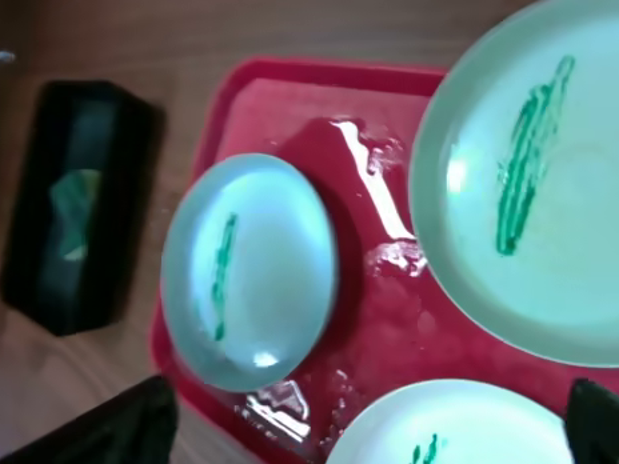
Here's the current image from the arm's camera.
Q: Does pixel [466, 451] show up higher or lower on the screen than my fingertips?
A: lower
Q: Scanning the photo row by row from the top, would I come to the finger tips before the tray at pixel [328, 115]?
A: no
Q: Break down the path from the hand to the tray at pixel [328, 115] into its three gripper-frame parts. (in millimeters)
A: 34 millimeters left; 19 millimeters up; 268 millimeters forward
